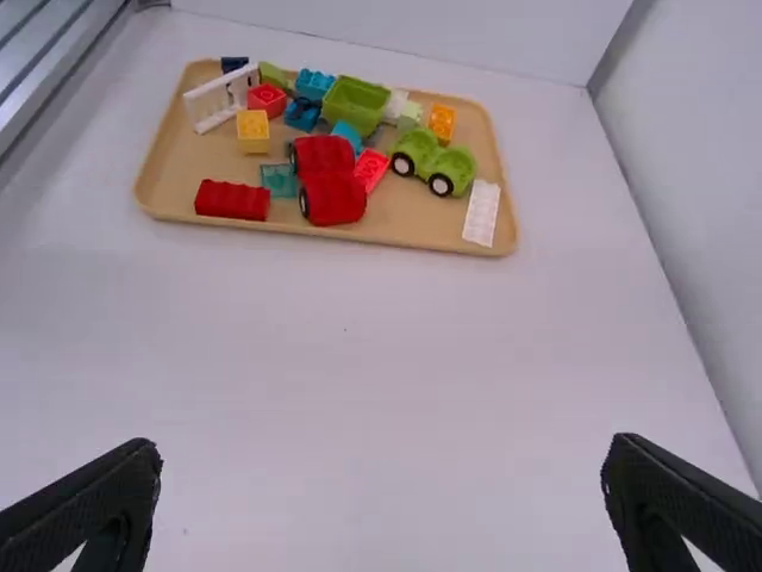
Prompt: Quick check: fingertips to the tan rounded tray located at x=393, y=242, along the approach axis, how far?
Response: 36.1 cm

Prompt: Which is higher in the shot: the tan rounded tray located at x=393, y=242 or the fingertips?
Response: The tan rounded tray located at x=393, y=242

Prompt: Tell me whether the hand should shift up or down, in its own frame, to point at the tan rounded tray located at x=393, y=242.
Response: Down

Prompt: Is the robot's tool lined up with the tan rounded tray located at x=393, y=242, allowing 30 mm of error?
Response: No

